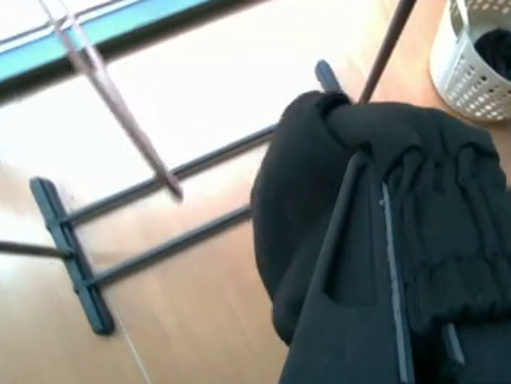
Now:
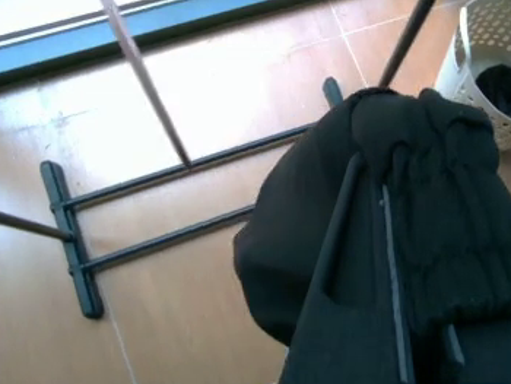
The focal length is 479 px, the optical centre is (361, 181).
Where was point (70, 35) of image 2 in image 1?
[45, 43]
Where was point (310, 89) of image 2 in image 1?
[302, 74]
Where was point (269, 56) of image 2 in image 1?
[255, 43]
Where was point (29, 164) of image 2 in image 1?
[18, 182]
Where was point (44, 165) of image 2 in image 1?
[33, 182]
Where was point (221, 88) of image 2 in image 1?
[209, 82]
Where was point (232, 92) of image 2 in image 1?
[222, 86]
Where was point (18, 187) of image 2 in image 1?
[9, 208]
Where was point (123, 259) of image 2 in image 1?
[128, 271]
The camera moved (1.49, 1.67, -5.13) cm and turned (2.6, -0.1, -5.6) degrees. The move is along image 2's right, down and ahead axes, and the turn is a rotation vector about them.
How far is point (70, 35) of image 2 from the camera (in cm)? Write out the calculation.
Match in image 1: (45, 43)
Lens distortion: small
With the camera's turn undone = (45, 43) rotated by (-2.6, 0.1, 5.6) degrees = (64, 37)
Disparity in x = 64 - 70 = -6 px, too small to triangulate
Estimated depth: about 124.6 cm
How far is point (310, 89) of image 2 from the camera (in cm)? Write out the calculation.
Match in image 1: (302, 74)
Lens distortion: small
With the camera's turn undone = (302, 74) rotated by (-2.6, 0.1, 5.6) degrees = (313, 91)
Disparity in x = 313 - 310 = 3 px, too small to triangulate
Estimated depth: about 139.3 cm
